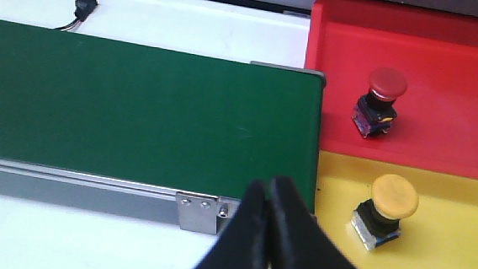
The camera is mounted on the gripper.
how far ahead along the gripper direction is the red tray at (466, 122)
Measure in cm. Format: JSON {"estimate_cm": 35.2}
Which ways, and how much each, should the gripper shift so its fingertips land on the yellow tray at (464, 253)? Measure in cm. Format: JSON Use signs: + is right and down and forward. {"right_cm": 17.9, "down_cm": 20.0, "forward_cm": 21.7}
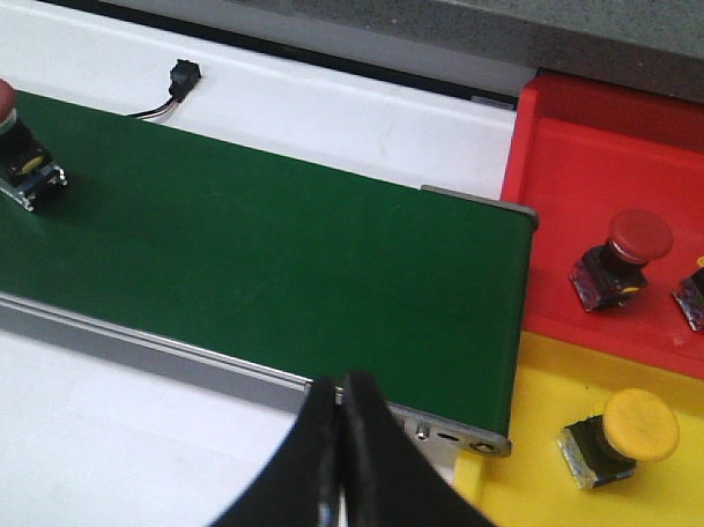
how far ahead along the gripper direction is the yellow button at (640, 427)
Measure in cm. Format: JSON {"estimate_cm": 14.6}
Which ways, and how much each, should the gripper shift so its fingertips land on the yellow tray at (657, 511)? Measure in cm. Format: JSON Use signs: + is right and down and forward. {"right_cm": 18.4, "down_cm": 18.5, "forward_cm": 17.0}
